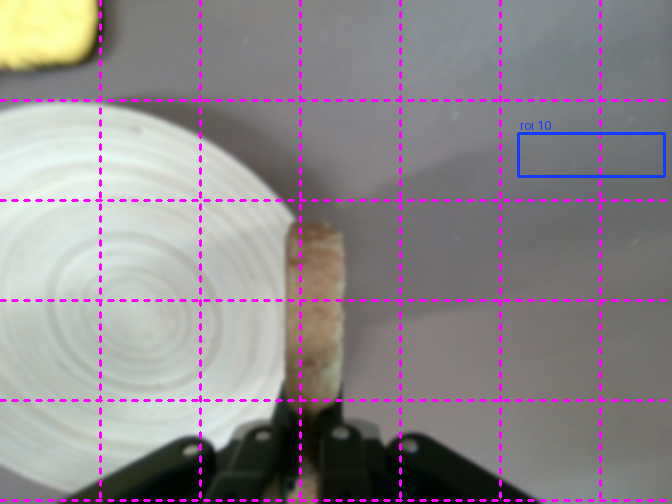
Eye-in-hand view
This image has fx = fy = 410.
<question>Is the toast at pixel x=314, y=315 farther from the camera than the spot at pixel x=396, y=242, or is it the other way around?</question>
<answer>The spot at pixel x=396, y=242 is deeper.</answer>
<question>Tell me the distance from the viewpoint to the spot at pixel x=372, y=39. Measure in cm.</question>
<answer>I'd estimate 26.3 centimeters.</answer>
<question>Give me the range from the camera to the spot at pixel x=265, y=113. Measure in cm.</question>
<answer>Looks like 27.6 centimeters.</answer>
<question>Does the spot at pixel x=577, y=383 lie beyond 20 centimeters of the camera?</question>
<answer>yes</answer>
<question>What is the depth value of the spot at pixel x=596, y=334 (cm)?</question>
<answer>That's 33.0 centimeters.</answer>
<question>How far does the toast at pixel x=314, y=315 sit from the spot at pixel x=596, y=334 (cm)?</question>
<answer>Looks like 30.5 centimeters.</answer>
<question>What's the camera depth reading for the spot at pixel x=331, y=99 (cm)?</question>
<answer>It's 27.4 centimeters away.</answer>
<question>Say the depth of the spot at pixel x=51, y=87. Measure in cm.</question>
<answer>Approximately 26.7 centimeters.</answer>
